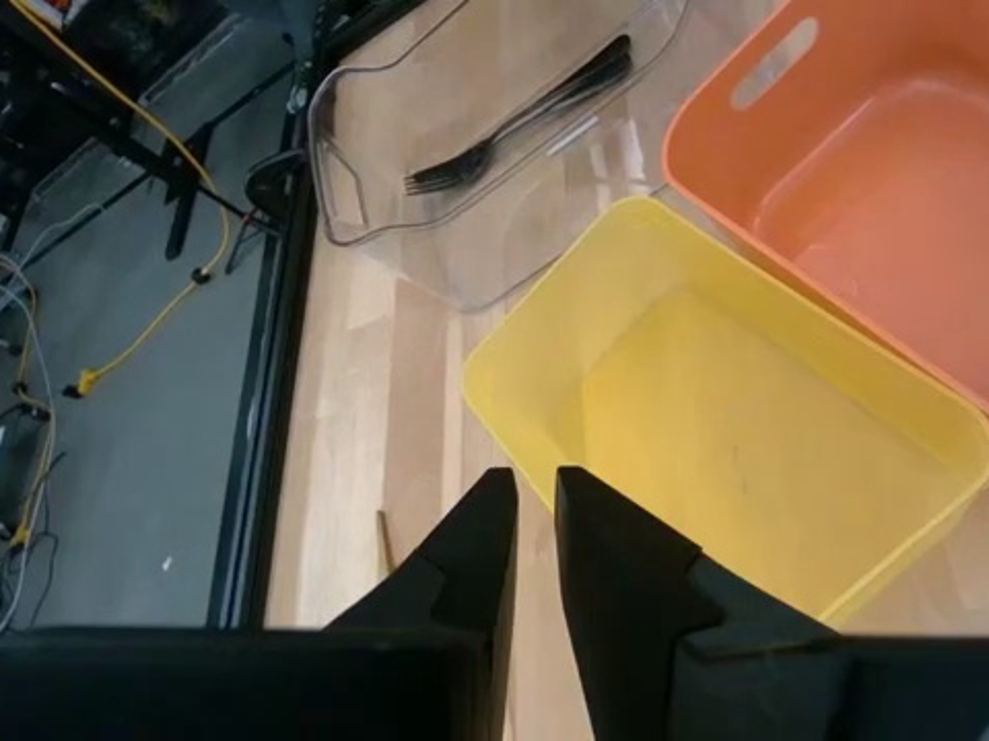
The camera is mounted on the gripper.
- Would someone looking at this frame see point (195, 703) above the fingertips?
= no
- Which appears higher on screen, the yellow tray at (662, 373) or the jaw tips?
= the yellow tray at (662, 373)
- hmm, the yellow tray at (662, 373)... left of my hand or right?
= right
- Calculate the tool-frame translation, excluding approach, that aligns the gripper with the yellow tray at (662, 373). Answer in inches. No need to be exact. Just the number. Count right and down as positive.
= 3, 2
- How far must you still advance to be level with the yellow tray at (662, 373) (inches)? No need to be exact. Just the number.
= 9
